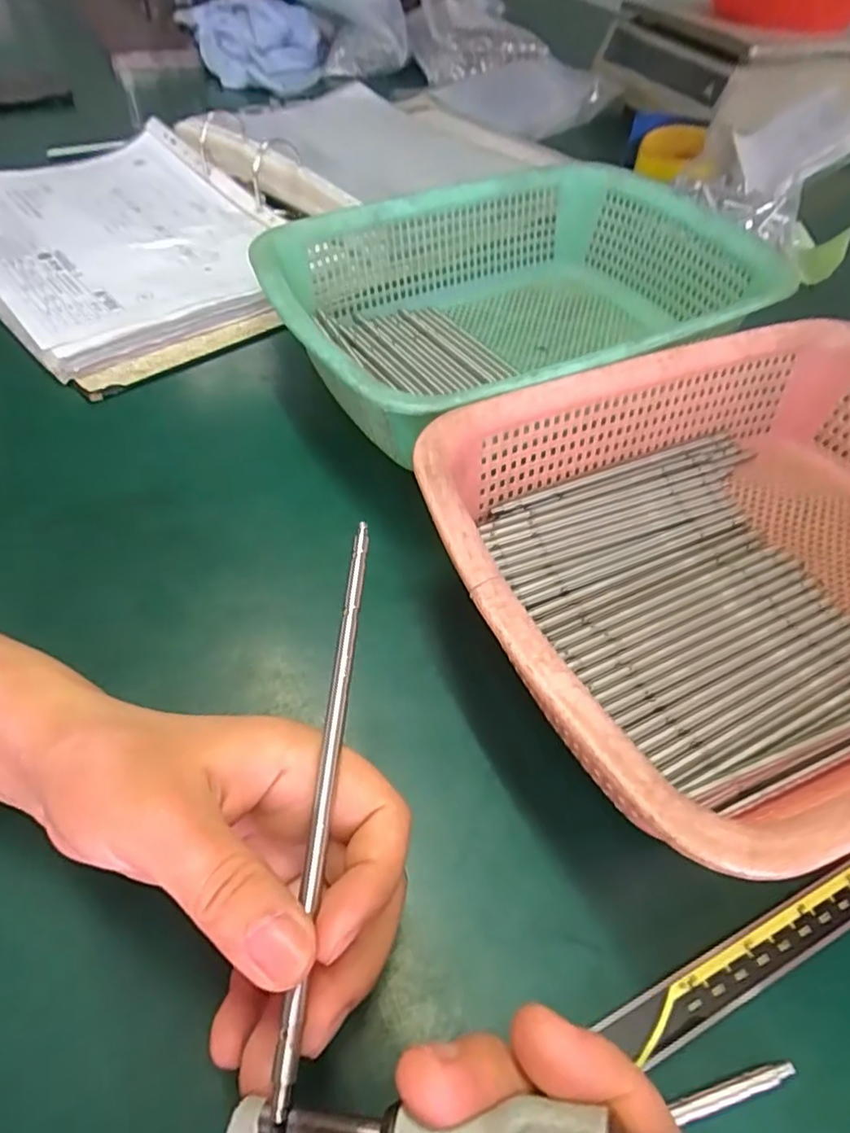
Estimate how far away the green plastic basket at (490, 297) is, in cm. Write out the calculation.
Edges: (335, 397), (740, 225)
Physical size ≈ 29.1 cm
Apparent size = √((740 - 335)² + (397 - 225)²) = 440 px
Focal length ≈ 620 px
Depth = focal length × physical size / apparent size = 620 × 29.1 / 440 = 41.0 cm
